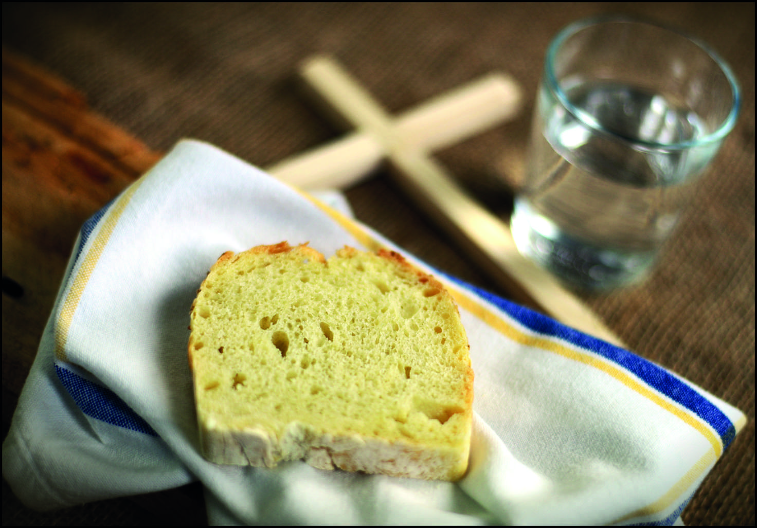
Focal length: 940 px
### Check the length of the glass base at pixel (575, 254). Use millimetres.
62 mm

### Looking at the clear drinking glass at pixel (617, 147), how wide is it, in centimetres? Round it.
7 cm

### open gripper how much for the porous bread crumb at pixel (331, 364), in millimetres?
95 mm

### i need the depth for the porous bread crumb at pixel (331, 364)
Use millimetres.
310 mm

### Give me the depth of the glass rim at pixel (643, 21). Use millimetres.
404 mm

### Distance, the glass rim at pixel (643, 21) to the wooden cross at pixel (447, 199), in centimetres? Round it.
11 cm

